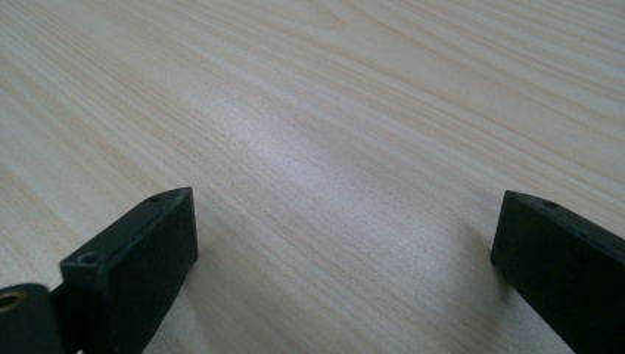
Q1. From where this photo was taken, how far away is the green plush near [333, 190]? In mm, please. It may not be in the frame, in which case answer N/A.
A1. N/A

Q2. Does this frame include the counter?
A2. Yes.

